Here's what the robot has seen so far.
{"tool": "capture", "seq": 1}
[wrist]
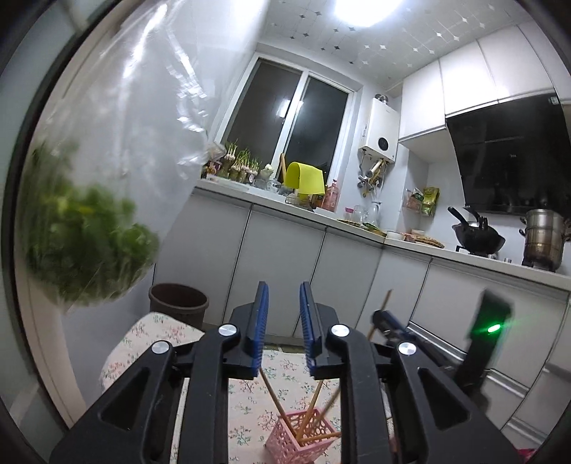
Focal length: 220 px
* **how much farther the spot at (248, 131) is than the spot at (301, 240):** 2 ft
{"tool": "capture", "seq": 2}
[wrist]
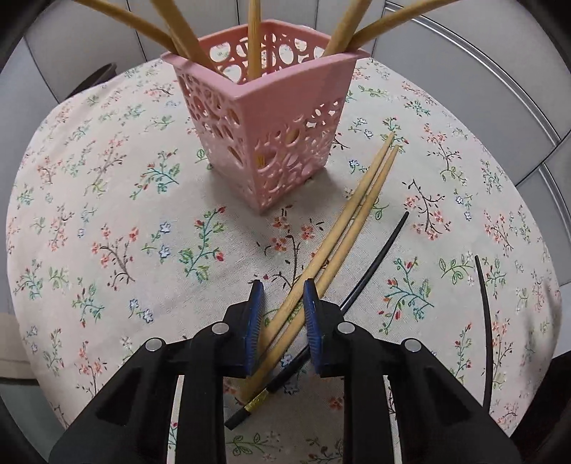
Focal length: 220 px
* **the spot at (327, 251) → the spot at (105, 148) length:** 1 ft
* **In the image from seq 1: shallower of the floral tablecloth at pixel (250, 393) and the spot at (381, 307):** the floral tablecloth at pixel (250, 393)
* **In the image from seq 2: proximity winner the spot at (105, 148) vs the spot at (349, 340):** the spot at (349, 340)
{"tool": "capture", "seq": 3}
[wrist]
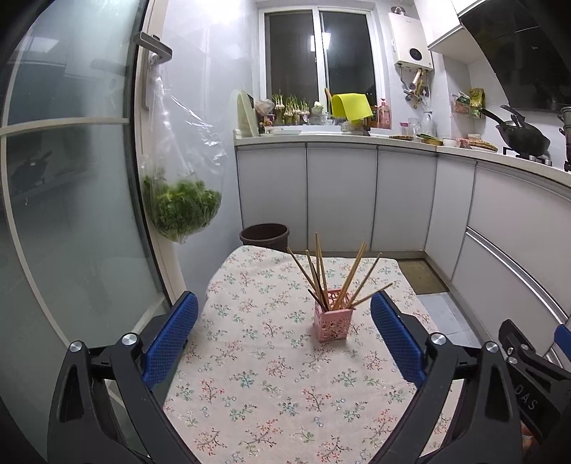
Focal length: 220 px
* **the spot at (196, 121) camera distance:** 1 ft
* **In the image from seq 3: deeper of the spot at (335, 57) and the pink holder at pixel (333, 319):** the spot at (335, 57)
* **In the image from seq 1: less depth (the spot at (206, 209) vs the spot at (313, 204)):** the spot at (206, 209)
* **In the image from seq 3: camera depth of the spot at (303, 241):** 4 ft
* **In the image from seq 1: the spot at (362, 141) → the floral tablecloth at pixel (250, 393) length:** 6 ft
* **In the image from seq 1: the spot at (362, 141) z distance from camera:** 5 ft
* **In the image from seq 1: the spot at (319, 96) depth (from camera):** 6 ft
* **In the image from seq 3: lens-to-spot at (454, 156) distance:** 3 ft
